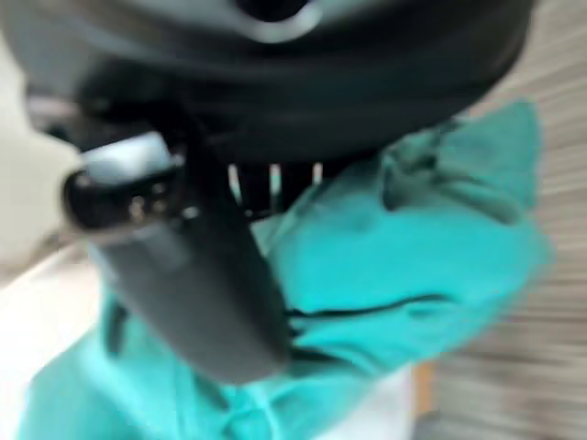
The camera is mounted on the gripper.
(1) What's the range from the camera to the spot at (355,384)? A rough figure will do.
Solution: 12 cm
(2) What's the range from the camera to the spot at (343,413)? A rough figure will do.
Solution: 13 cm
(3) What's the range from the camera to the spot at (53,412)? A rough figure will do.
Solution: 11 cm
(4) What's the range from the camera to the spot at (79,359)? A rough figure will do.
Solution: 11 cm
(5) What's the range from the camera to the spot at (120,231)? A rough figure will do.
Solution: 5 cm
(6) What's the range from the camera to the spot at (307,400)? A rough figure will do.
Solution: 12 cm
